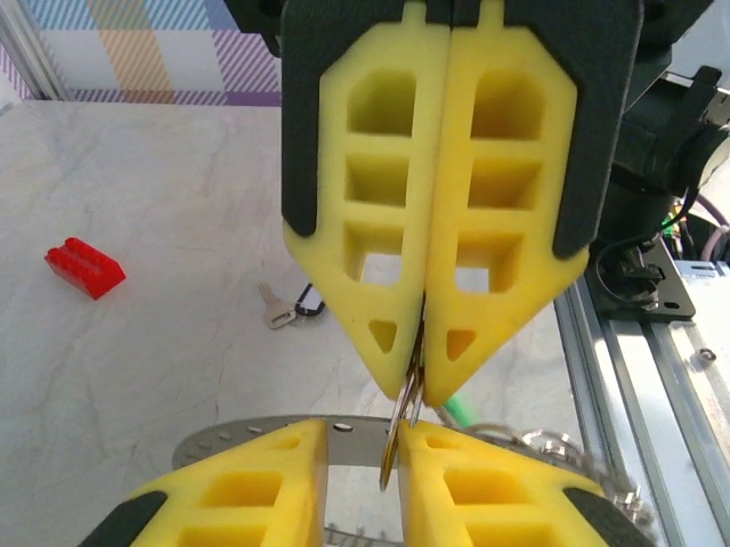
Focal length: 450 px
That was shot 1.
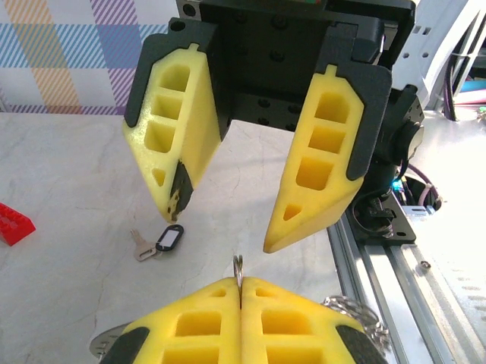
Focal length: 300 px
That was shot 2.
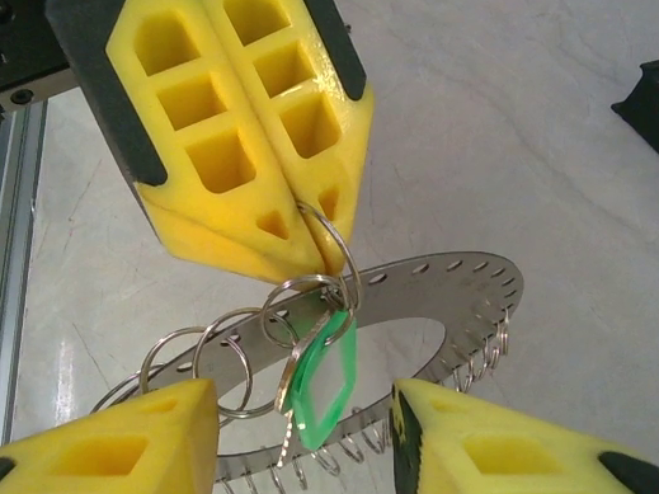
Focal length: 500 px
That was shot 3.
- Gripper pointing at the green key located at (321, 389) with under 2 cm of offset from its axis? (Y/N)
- Y
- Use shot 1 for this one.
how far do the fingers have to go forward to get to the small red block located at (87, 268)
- about 26.7 cm
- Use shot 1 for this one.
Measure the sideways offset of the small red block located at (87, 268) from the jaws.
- left 22.5 cm
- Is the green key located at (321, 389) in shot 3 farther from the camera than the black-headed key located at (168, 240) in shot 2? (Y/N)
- N
